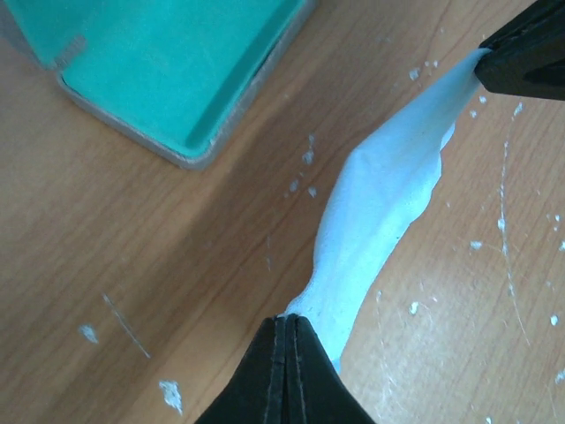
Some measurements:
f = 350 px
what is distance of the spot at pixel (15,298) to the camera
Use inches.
4.9 inches
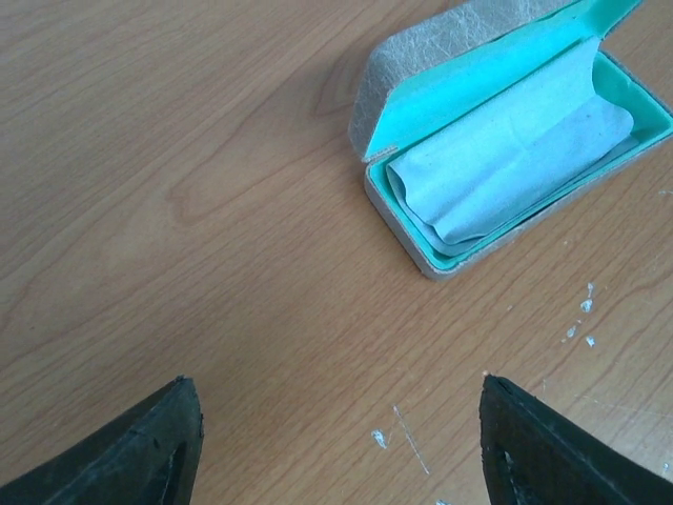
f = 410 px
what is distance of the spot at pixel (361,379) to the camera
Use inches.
7.0 inches
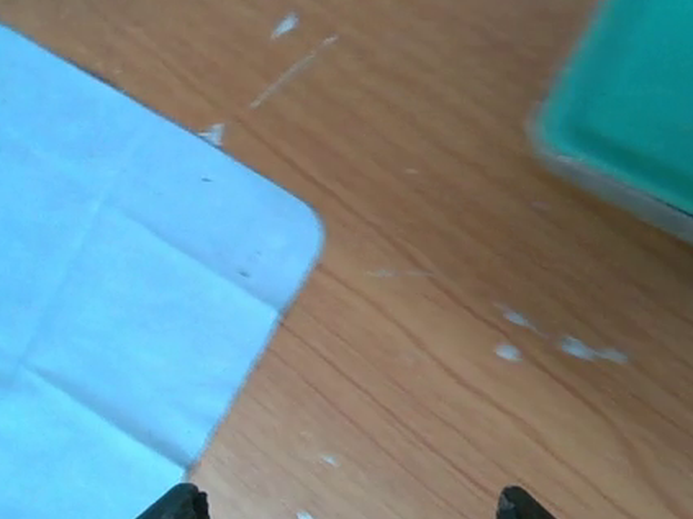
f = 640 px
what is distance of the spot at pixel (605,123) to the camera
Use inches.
6.4 inches
